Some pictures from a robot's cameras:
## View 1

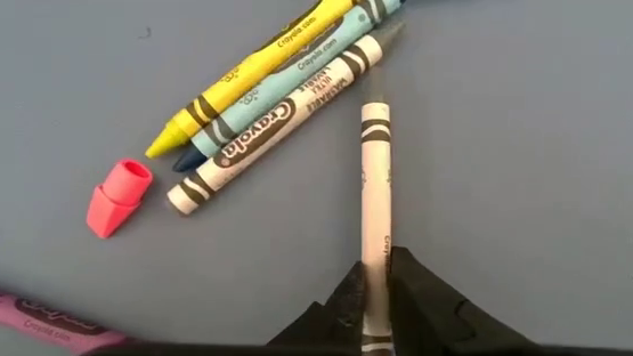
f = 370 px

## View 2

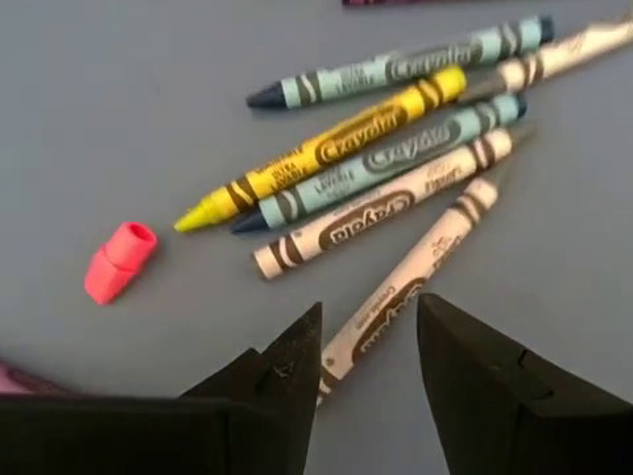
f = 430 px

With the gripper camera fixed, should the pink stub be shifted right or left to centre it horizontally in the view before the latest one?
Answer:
right
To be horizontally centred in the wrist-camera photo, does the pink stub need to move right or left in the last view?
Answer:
right
